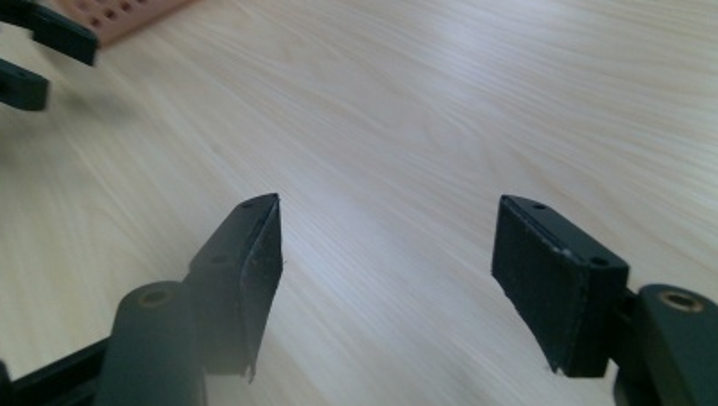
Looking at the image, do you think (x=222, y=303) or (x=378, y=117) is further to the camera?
(x=378, y=117)

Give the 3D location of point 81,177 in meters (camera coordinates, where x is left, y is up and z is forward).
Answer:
(0.182, 0.016, 0.251)

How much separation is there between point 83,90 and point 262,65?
0.16m

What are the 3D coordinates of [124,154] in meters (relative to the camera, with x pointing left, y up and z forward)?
(0.157, 0.032, 0.257)

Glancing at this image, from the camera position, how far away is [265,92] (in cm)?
27.3

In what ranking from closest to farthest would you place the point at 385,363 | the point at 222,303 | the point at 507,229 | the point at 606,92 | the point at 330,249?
the point at 222,303 < the point at 507,229 < the point at 385,363 < the point at 330,249 < the point at 606,92

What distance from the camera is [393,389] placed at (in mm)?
151

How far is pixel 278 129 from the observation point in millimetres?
248

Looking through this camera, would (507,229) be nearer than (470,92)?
Yes

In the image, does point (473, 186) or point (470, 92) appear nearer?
point (473, 186)

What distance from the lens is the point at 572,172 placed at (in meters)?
0.20

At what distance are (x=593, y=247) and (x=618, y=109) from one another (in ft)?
0.59

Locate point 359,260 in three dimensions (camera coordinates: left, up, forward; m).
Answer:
(0.000, -0.027, 0.185)

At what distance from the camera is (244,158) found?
0.24 m

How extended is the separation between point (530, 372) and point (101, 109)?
33.0 centimetres

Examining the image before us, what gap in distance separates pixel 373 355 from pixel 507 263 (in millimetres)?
85

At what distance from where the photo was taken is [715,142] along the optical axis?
0.633 feet

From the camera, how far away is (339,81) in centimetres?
26.7

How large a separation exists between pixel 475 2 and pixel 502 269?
26.8cm

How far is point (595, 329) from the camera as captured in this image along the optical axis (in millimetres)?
72

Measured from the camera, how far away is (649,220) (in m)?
0.17

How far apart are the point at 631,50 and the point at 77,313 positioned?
346mm

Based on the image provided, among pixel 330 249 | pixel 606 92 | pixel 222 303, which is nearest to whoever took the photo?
pixel 222 303
